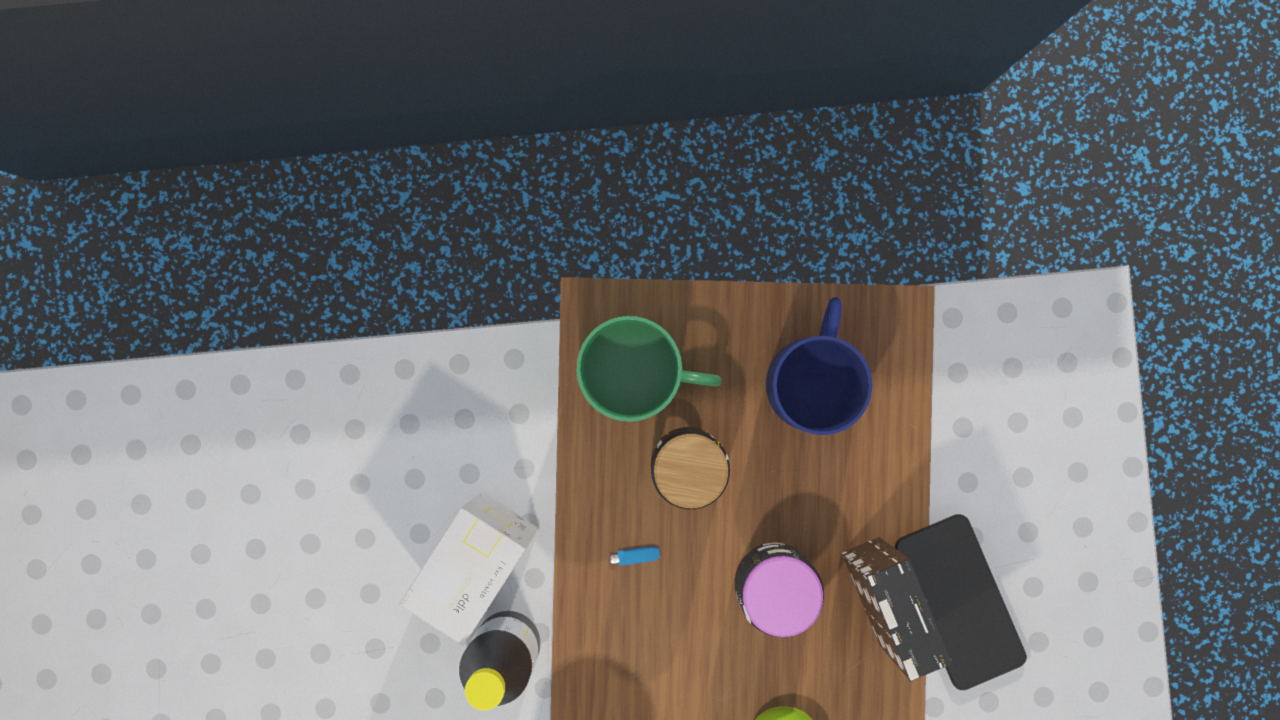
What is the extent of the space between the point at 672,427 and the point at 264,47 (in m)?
0.50

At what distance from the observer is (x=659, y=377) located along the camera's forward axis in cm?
154.2

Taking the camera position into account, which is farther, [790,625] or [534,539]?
[534,539]

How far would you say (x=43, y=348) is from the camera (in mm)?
2169

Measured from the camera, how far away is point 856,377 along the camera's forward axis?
1537mm

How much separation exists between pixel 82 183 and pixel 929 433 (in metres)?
1.20

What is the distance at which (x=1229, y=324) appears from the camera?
85.24 inches

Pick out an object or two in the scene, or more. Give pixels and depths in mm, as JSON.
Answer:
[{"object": "mug", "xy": [820, 380], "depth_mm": 1542}, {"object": "jar", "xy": [778, 589], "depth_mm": 1441}]

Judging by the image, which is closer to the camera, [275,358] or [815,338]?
[815,338]

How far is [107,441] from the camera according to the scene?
1550 mm

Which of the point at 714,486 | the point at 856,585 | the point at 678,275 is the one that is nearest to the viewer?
the point at 714,486

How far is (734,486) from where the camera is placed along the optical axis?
1546 millimetres

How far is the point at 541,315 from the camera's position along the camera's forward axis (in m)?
2.17

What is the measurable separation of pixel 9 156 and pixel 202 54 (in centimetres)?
57.5

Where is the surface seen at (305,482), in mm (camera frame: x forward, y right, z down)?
(1550, -307, 112)

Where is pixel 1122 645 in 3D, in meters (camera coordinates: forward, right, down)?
(1.547, 0.442, 0.261)

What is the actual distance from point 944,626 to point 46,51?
93.1 cm

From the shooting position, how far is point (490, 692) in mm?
1317
